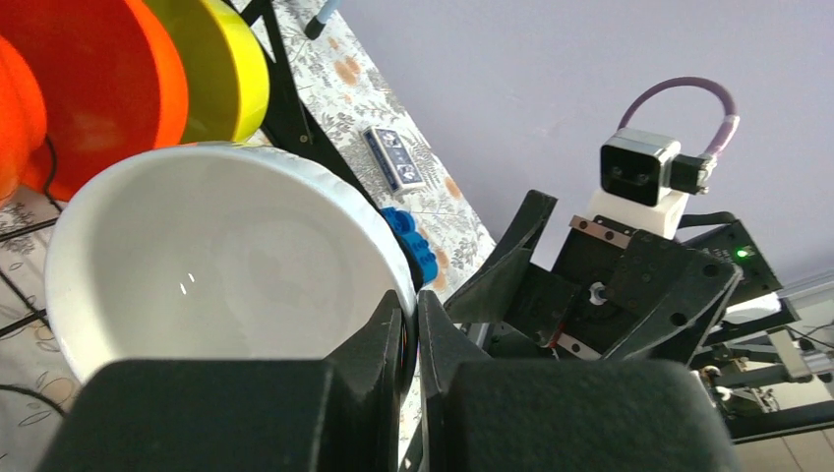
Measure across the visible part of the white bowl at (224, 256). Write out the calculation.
True size ≈ 10.8 cm
Edges: (45, 273), (393, 237)
Size in pixels = sqrt((393 - 45)^2 + (273 - 237)^2) = 350 px
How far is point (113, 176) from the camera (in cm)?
12.2
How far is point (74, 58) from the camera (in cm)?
19.3
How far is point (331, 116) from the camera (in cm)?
50.2
